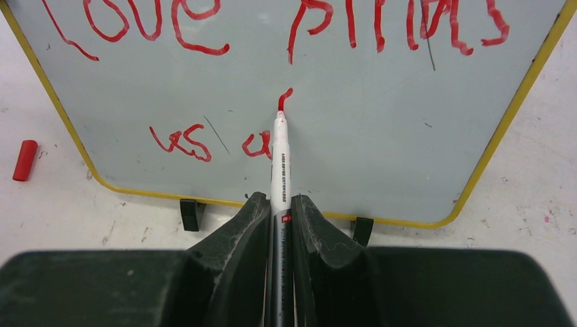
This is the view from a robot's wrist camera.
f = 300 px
**Does the surface at x=103, y=13 or the surface at x=437, y=181 sit farther from the camera?**
The surface at x=437, y=181

**For this image, is the surface at x=355, y=137 less than 8 centimetres away from the camera? Write 1 for yes and 0 for no.**
0

**Farther one, the surface at x=67, y=60 or the surface at x=370, y=67?**
The surface at x=67, y=60

**What is the depth value of the surface at x=481, y=167? Say it as you would aloud.**
Nineteen centimetres

**How much is the distance from the surface at x=370, y=67 to the surface at x=355, y=137? Say it as you would aloud.**
Five centimetres

**Work out how far the surface at x=401, y=148 is from the camera's viewpoint. Say it as you would aloud.**
Nineteen centimetres

